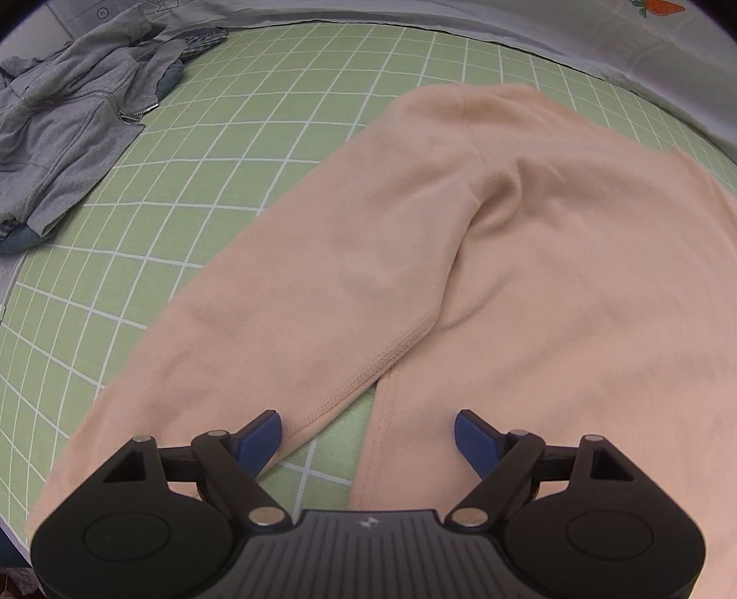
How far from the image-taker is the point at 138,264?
207 mm

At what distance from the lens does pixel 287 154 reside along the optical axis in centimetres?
22.7

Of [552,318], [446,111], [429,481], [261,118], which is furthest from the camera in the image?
[261,118]

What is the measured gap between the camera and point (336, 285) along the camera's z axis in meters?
0.19

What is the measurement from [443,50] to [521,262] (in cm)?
28.1

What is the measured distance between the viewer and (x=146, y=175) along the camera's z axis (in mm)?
237

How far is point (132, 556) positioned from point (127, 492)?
0.02 m

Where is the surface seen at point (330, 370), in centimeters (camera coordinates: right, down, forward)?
(-1.9, 1.8, 17.7)

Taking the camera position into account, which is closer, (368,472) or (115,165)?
(368,472)

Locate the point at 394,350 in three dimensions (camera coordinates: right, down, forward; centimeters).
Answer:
(1.3, 0.8, 17.6)

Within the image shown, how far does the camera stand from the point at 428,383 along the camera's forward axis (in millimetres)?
172

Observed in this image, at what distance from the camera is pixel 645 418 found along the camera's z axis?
151 mm

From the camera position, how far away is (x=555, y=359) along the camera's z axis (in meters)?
0.17

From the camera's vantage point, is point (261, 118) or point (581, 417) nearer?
point (581, 417)

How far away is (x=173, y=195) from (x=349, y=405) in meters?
0.21

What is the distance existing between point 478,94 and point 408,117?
0.07 meters

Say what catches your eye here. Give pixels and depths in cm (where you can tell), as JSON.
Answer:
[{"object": "crumpled grey zip hoodie", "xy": [69, 125]}, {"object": "green checked sheet", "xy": [258, 138], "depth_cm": 23.6}]

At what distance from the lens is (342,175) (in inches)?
8.45
